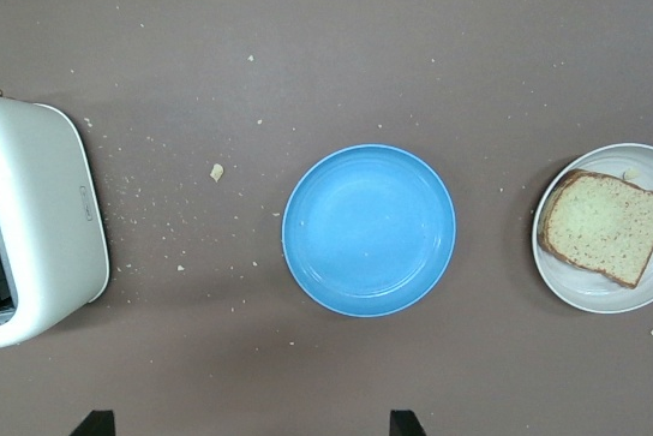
Question: How wide must the gripper open to fit around the blue plate at (x=369, y=224)? Give it in m. Reply in plain English.
Answer: 0.198 metres wide.

Question: Straight-line distance, the blue plate at (x=369, y=224) to the toaster at (x=0, y=161)? Give it in m. Reply in plain English.
Answer: Roughly 0.376 metres.

Question: Which has the larger depth value, the toaster at (x=0, y=161) or the blue plate at (x=369, y=224)? Reply in plain English.
Answer: The blue plate is farther.

